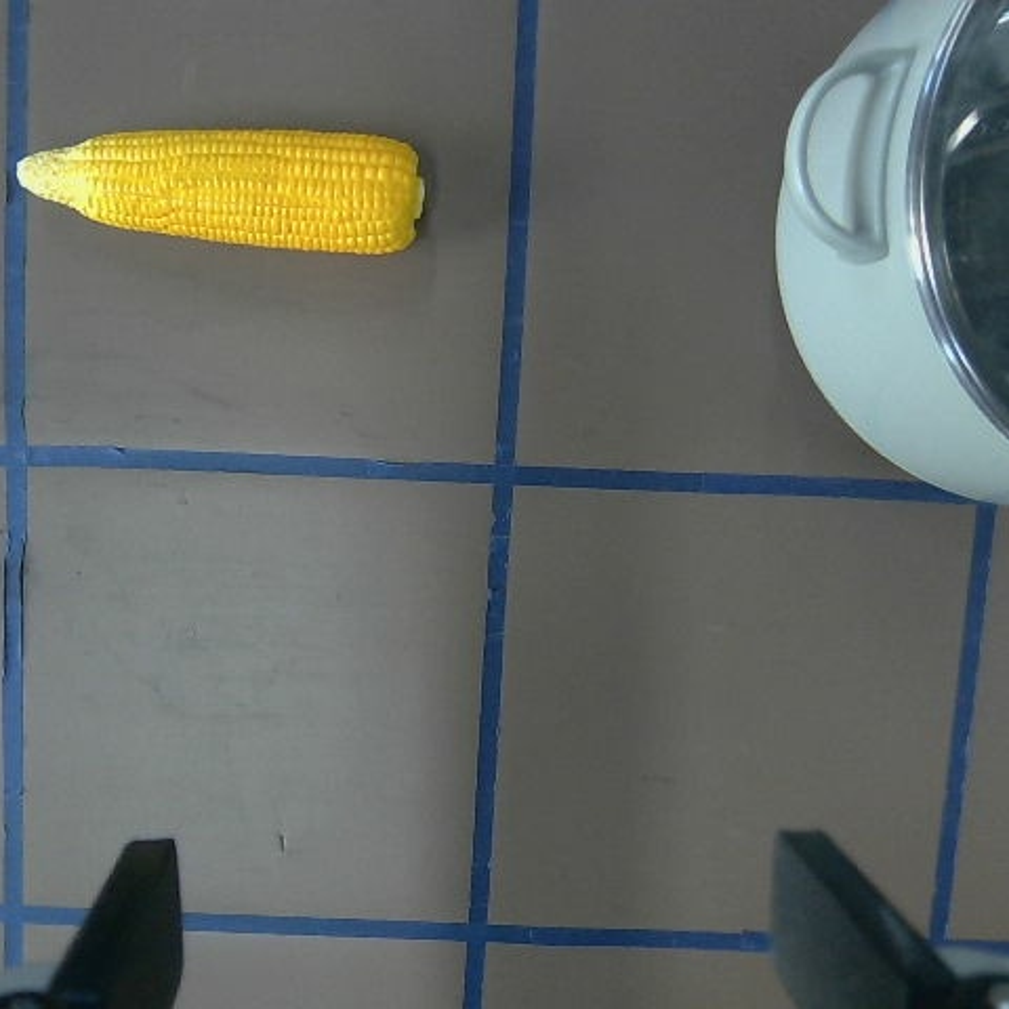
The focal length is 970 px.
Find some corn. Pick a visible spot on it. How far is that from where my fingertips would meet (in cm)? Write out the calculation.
Where the fingertips would meet: at (467, 857), depth ~ 16.0 cm
Corn: at (249, 188), depth ~ 42.0 cm
Forward = object depth - fingertip depth = 42.0 - 16.0 = 26.0 cm
Right of the fingertips ~ -7.5 cm
Down from the fingertips ~ -19.4 cm
Straight-line distance = sqrt(forward**2 + right**2 + down**2) = sqrt(26.0**2 + (-7.5)**2 + (-19.4)**2) = 33.3 cm
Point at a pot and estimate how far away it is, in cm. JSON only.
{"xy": [917, 232], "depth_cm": 33.0}
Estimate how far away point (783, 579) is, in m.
0.481
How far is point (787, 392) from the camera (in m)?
0.472
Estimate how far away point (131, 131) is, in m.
0.460
